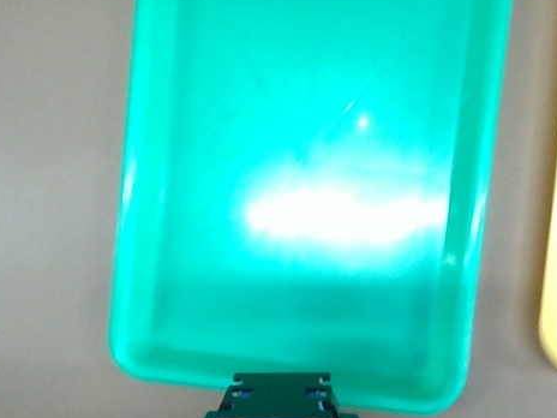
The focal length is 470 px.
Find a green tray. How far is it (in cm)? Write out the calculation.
Location: (313, 120)
Opposite edges: (124, 169), (484, 199)
Apparent size = sqrt((484 - 124)^2 + (199 - 169)^2) = 361 px
True size: about 24.8 cm
Depth = focal length * true size / apparent size = 470 * 24.8 / 361 = 32.3 cm
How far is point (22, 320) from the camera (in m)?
0.362
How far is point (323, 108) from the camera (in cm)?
33.5
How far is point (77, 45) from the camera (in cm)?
34.7
